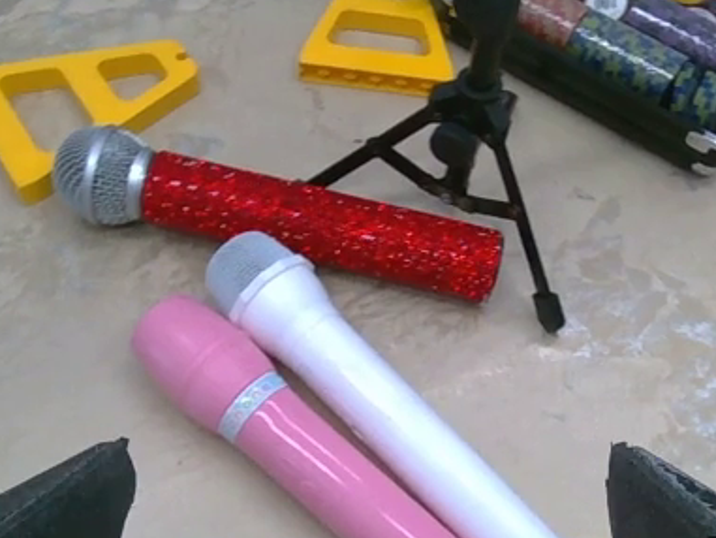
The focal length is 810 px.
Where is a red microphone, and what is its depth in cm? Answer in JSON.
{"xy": [126, 181], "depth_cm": 39.8}
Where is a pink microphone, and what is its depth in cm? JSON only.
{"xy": [203, 360], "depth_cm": 35.3}
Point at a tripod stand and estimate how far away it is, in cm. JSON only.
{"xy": [468, 106], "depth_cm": 38.1}
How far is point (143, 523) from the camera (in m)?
0.356
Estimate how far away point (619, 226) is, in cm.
47.4
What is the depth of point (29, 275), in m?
0.411
